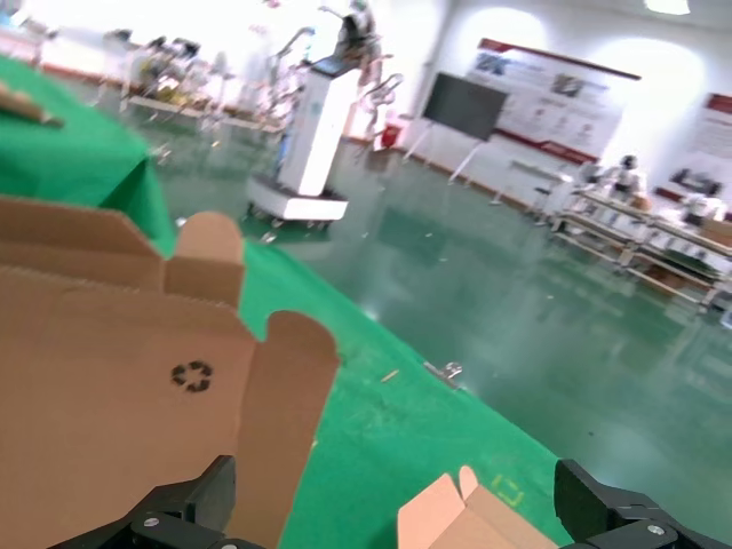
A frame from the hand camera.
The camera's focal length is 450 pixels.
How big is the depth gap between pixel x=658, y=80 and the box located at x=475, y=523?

454.5 cm

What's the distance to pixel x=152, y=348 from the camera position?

25.9 cm

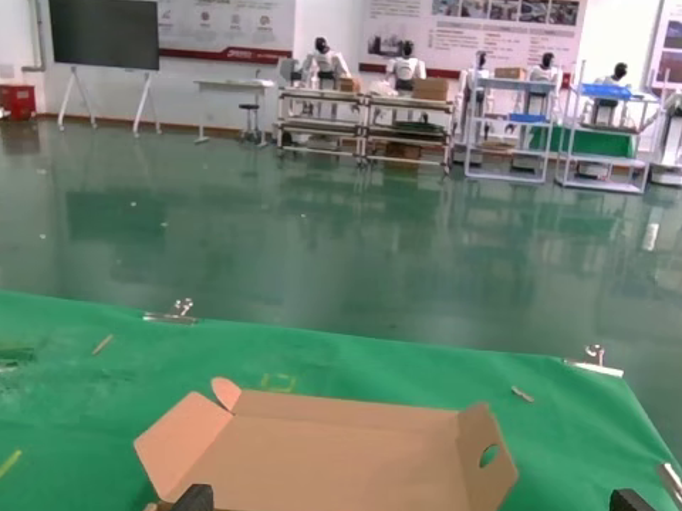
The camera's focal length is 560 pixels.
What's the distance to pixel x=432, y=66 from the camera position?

573.1 cm

